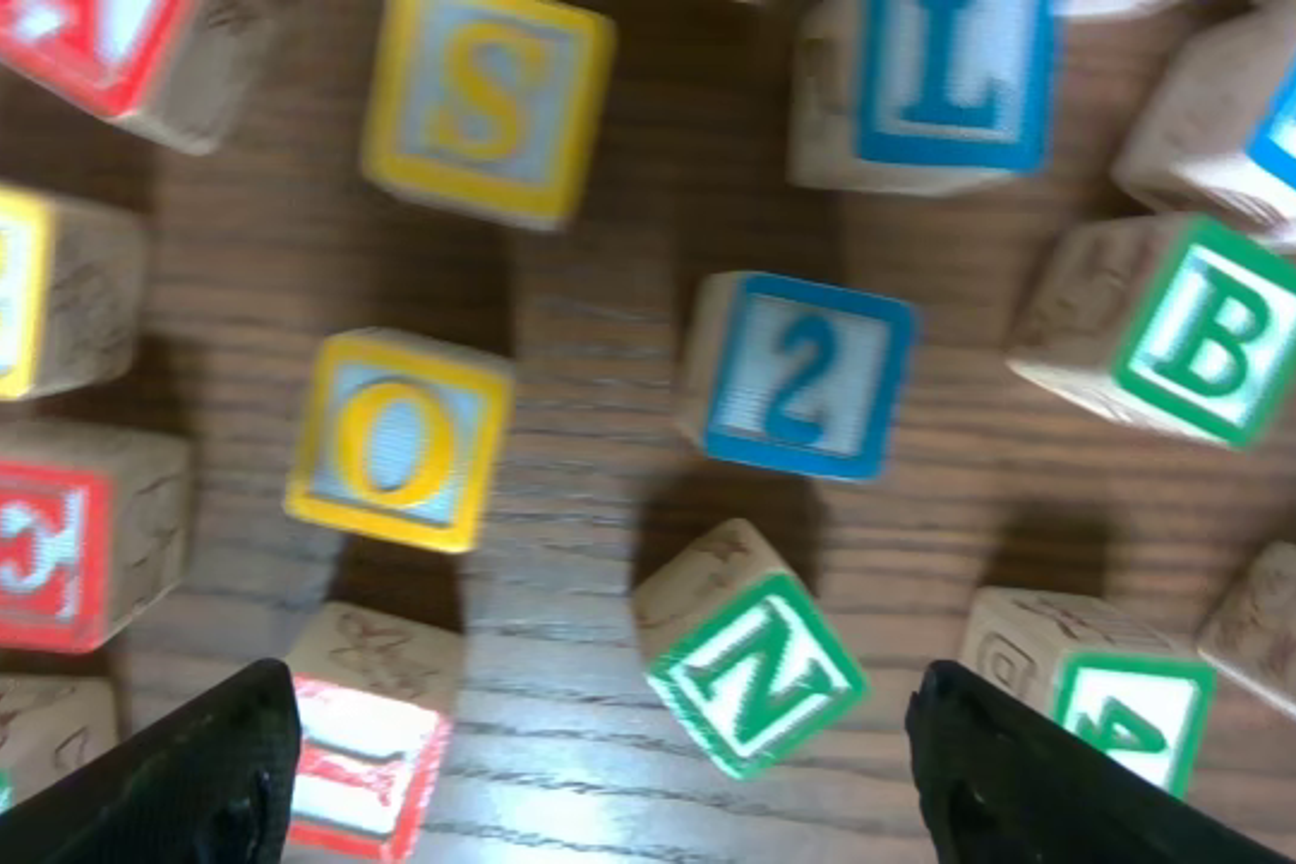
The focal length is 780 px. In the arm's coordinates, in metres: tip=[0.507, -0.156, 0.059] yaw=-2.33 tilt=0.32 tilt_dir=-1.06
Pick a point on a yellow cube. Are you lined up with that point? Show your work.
Yellow cube: at (409, 406)
Going straight down, the gripper lands at: (564, 554)
Gap right in the picture ~ -0.025 m
Gap up in the picture ~ 0.034 m
Picture right, in the arm's axes = (cos(yaw), sin(yaw)) = (cos(-2.33), sin(-2.33)) = (-0.688, -0.725)
Picture up, in the arm's axes = (-sin(yaw), cos(yaw)) = (0.725, -0.688)
Move = gap right * picture right + gap up * picture up = -0.025 * (-0.688, -0.725) + 0.034 * (0.725, -0.688) = (0.042, -0.005) m
Target = tip + move = (0.507, -0.156) + (0.042, -0.005) = (0.549, -0.161) m
Length of the move = sqrt(0.042**2 + (-0.005)**2) = 0.042 m
Lined up (within 0.02 m)? 0.042 >= 0.02, so no
